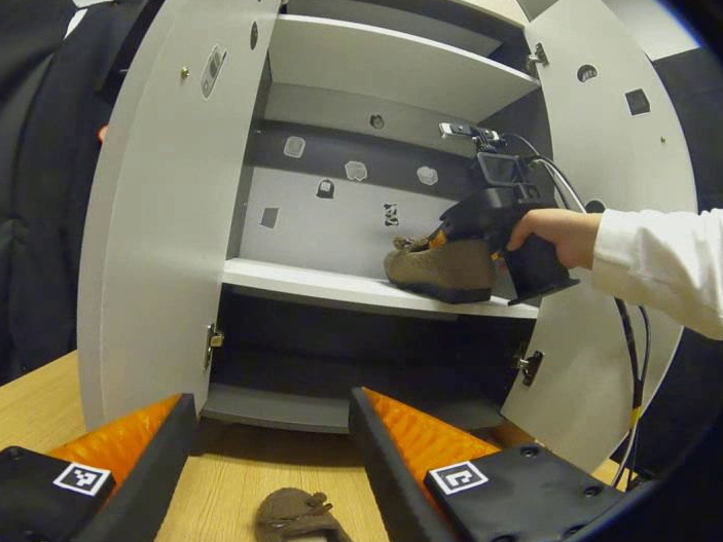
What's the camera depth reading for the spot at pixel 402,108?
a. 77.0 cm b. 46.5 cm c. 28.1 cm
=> a. 77.0 cm
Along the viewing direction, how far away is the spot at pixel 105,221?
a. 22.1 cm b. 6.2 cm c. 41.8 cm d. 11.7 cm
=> d. 11.7 cm
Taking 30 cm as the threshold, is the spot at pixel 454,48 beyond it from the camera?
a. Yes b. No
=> a. Yes
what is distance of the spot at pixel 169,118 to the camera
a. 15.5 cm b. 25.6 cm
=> a. 15.5 cm
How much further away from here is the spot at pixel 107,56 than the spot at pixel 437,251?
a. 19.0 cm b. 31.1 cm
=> a. 19.0 cm
